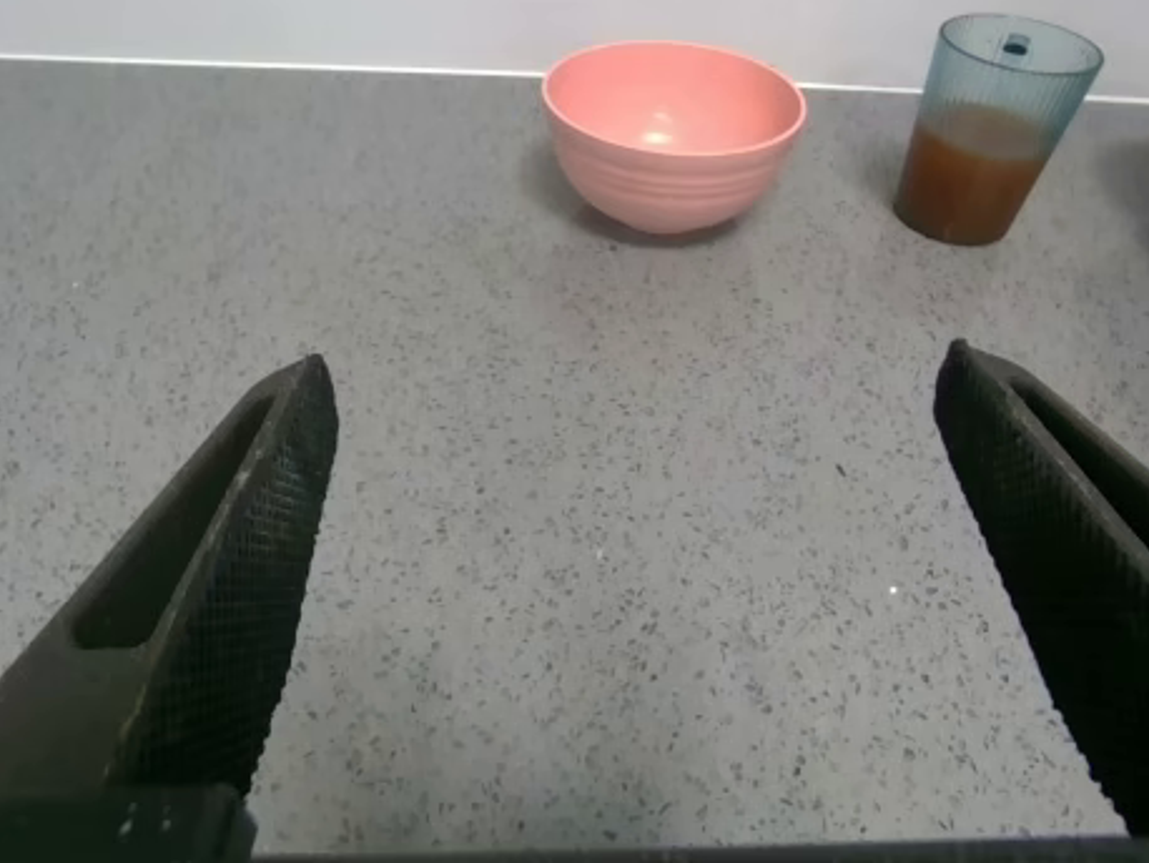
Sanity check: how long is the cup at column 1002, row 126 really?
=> Approximately 5.1 in.
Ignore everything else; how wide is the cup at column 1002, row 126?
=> Approximately 2.9 in.
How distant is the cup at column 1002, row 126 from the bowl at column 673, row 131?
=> Approximately 7.5 in.
